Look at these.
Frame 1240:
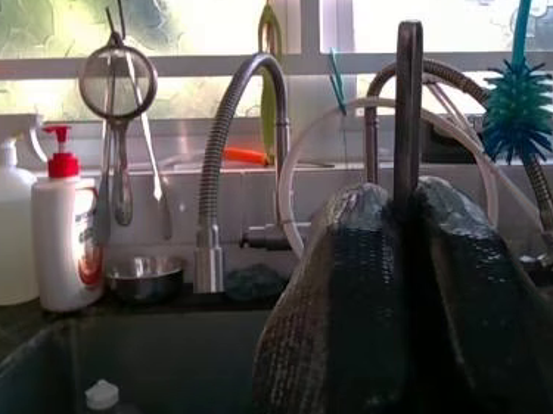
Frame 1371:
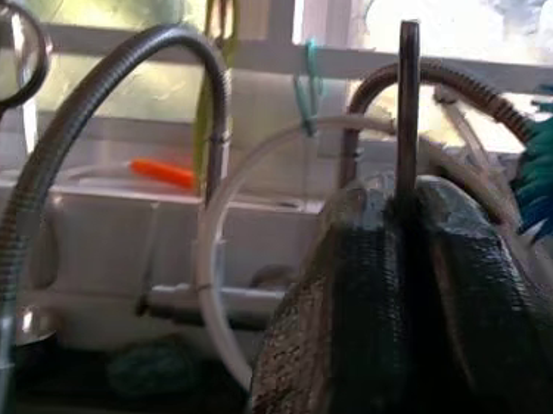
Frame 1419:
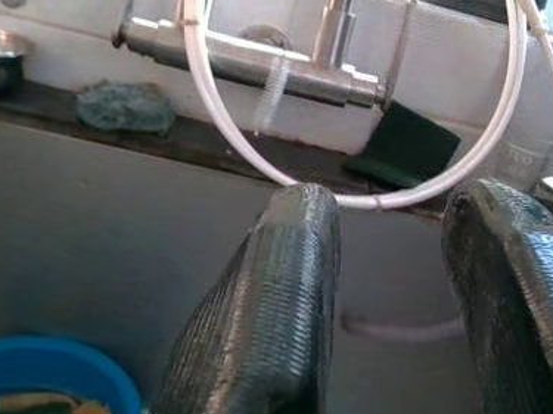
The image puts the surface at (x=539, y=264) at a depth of 0.066 m.
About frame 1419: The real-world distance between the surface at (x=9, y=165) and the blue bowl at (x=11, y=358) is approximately 0.140 m.
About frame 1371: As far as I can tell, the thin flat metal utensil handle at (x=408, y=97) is 0.095 m from the camera.
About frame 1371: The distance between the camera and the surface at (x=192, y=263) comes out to 0.433 m.
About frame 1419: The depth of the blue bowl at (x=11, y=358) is 0.451 m.
